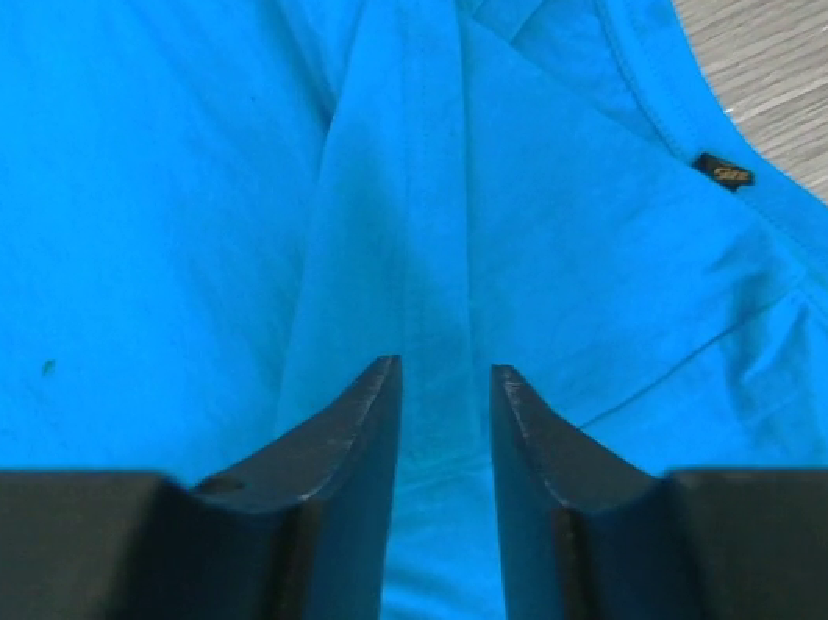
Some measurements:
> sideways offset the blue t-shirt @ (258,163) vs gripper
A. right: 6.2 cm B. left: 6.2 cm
B
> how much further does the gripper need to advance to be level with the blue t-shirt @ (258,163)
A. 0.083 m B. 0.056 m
A
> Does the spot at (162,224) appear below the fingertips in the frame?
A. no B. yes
A
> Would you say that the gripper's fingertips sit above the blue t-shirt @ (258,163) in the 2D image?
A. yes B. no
B
